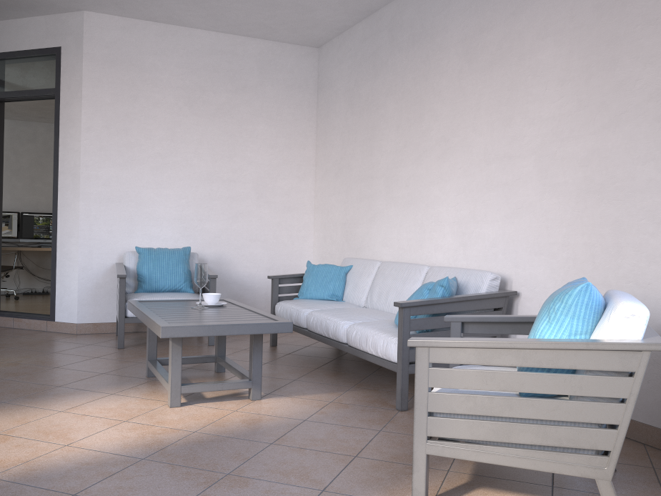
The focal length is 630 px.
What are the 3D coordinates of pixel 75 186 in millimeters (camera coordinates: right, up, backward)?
(-2293, 550, -5678)

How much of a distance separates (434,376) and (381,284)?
102 inches

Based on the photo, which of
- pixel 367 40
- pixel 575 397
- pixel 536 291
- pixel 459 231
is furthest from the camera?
pixel 367 40

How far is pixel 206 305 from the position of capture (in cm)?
411

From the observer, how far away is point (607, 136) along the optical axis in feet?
10.6

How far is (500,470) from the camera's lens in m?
2.63

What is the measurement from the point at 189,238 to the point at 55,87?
71.6 inches

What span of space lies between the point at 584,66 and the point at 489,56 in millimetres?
829

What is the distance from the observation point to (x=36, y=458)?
8.57 feet

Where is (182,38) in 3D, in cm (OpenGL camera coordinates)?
(-141, 200, -600)

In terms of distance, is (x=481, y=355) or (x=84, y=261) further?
(x=84, y=261)

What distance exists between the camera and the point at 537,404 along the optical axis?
207 cm

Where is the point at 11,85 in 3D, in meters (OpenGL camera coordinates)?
(-3.02, 1.54, -5.96)

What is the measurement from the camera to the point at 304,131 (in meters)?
6.55

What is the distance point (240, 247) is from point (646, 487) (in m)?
4.47

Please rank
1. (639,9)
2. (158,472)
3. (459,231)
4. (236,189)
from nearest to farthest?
(158,472) < (639,9) < (459,231) < (236,189)

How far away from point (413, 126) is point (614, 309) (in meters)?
3.06

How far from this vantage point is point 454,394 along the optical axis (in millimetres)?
2164

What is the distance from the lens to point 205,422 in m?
3.18

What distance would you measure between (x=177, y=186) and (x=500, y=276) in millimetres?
3339

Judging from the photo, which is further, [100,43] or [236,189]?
[236,189]

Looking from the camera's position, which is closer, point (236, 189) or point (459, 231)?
point (459, 231)

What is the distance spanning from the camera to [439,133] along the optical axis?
4.58 metres
